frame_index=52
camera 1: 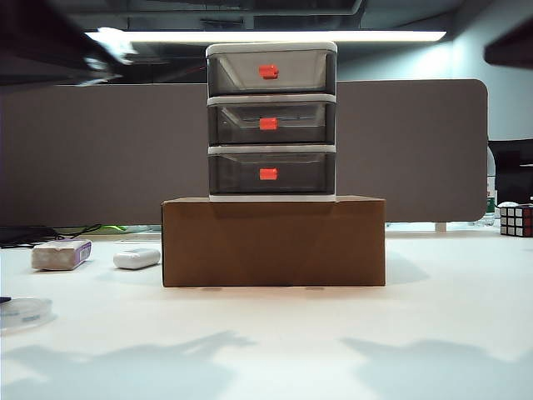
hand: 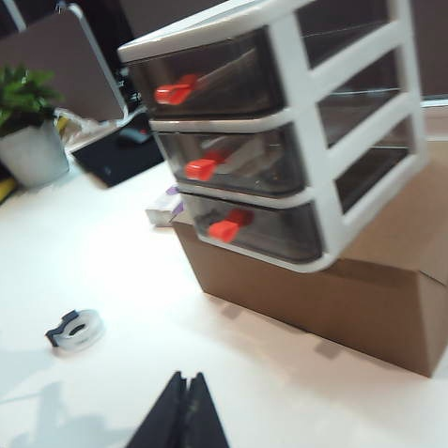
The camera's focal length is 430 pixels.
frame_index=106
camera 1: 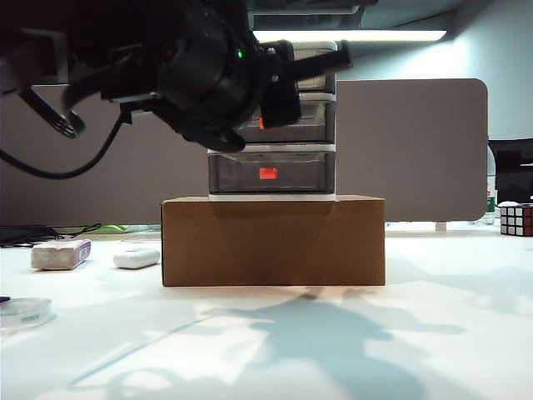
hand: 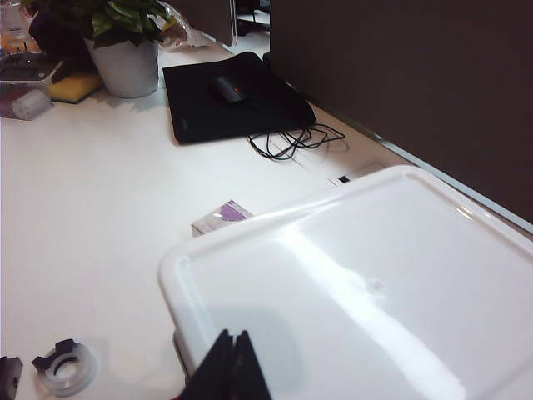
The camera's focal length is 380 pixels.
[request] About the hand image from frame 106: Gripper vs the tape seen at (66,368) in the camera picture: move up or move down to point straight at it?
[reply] down
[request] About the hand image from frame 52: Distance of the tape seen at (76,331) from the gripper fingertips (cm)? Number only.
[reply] 41.0
